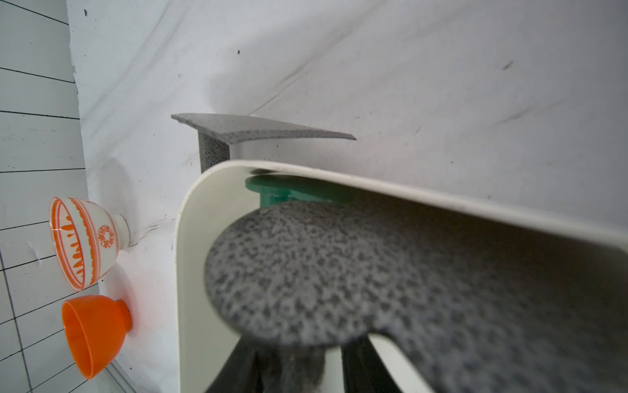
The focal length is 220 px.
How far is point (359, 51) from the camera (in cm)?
12.9
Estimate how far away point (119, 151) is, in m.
0.298
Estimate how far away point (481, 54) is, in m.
0.103
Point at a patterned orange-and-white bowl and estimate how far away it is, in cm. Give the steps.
Location: (90, 233)
Opposite edges: (81, 199), (101, 276)
Apparent size = sqrt((101 - 81)^2 + (276 - 199)^2) = 80 px
Physical size ≈ 9.3 cm
Distance = focal length * physical size / apparent size = 220 * 9.3 / 80 = 25.6 cm
